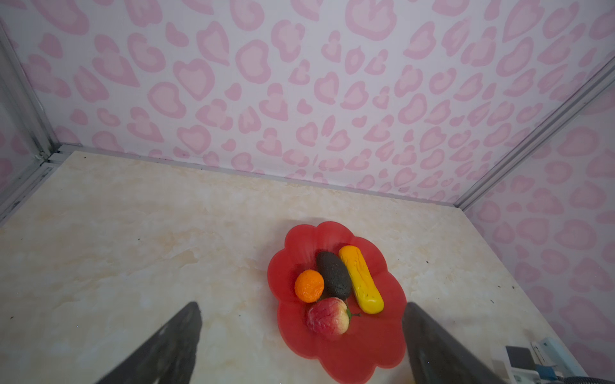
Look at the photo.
Q: Tell me the distance between the camera and the spot at (462, 13). Report lengths in cm. A rough figure will do. Number only.
A: 41
Q: Which one's further back, the spot at (93, 269) or the spot at (352, 84)?
A: spot at (352, 84)
Q: What's the camera depth reading for the spot at (553, 119)? Report lengths in cm. A rough figure will do. Number only.
A: 58
